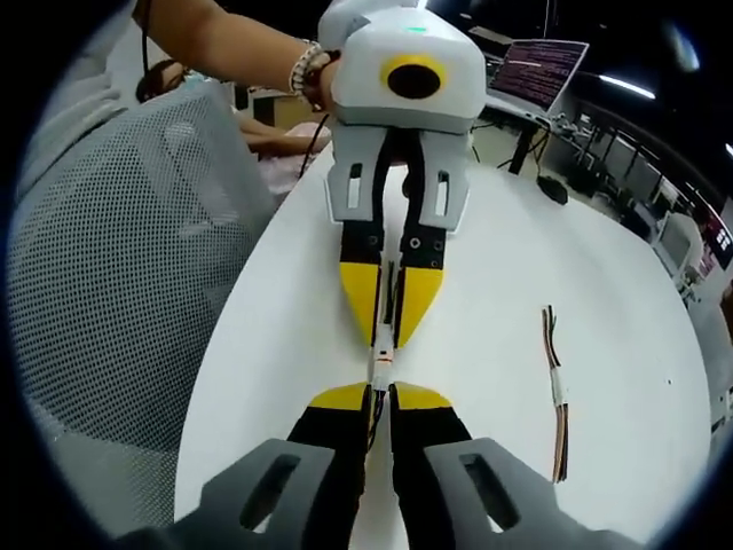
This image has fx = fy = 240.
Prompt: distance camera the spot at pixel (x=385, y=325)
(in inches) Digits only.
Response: 5.7

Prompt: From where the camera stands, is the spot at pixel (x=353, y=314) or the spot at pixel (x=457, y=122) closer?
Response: spot at pixel (x=457, y=122)

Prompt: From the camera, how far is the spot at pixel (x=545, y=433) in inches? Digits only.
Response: 4.7

